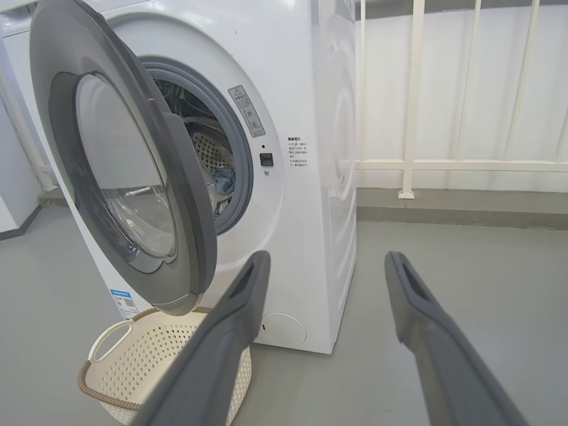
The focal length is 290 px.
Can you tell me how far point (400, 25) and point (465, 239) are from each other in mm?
804

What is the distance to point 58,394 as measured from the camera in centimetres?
64.6

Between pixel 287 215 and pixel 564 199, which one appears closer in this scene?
pixel 287 215

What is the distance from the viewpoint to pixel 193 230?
330mm

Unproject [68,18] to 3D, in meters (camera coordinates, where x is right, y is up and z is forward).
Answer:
(-0.242, 0.219, 0.341)

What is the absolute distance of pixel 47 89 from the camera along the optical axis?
1.600 feet

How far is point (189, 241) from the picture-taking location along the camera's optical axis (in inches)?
13.40

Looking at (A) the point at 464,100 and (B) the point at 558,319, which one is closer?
(B) the point at 558,319

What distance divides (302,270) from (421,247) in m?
0.636

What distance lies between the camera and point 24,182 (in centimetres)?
155.7

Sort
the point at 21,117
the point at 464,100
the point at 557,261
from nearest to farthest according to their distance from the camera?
the point at 557,261, the point at 464,100, the point at 21,117

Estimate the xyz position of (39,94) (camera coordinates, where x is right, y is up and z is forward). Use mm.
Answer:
(-399, 194, 505)

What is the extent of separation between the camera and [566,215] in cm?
95.2

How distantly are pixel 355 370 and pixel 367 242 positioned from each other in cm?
54.4

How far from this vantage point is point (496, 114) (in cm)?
99.5

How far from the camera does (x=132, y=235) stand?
580 mm

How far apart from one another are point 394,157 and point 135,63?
1081 millimetres

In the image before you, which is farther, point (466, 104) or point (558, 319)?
point (466, 104)

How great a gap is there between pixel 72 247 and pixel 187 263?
1.203m

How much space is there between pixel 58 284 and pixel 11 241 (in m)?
0.646

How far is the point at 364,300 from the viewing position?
30.50 inches

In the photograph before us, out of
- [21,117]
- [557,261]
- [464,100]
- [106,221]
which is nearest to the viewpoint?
[106,221]

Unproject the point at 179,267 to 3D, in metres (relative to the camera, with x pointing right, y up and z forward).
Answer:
(-0.136, -0.071, 0.401)
